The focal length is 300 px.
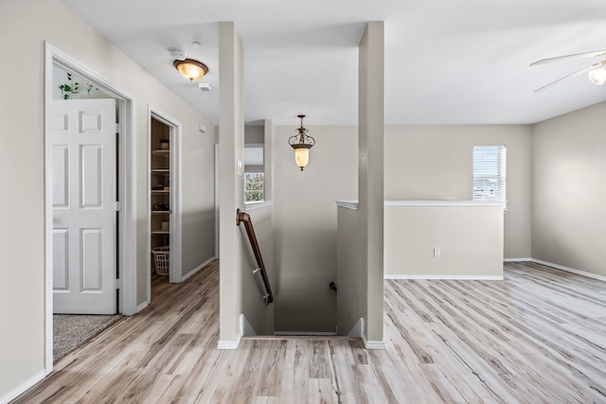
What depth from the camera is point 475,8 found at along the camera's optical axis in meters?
2.00

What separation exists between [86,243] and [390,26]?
311 cm

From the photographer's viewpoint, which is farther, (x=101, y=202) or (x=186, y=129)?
(x=186, y=129)

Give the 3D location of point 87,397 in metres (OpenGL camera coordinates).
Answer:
(-1.16, -1.06, -1.61)

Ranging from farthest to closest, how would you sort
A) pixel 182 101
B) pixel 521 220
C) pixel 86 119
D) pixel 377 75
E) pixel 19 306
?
pixel 521 220 → pixel 182 101 → pixel 86 119 → pixel 377 75 → pixel 19 306

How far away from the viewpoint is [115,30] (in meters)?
2.26

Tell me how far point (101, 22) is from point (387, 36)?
6.95 ft

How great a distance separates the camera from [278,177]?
5.39 meters

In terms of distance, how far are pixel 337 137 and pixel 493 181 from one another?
2.84 m

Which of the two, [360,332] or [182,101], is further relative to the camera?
[182,101]

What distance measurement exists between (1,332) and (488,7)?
3.42m

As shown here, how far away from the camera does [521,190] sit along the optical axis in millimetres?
5191

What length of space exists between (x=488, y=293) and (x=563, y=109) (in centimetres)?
297

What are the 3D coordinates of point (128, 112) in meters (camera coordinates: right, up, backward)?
(-1.60, 0.82, -2.74)

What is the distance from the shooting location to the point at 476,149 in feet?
17.2

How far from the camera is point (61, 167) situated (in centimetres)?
267

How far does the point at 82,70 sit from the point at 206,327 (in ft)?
7.12

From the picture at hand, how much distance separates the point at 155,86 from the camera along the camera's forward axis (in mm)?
3184

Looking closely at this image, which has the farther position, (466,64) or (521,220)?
(521,220)

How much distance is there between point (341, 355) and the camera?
2.06m

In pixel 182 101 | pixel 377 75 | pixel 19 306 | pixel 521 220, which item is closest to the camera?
pixel 19 306

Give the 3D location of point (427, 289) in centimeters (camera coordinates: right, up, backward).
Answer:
(153, -109, -369)

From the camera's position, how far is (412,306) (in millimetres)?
3117
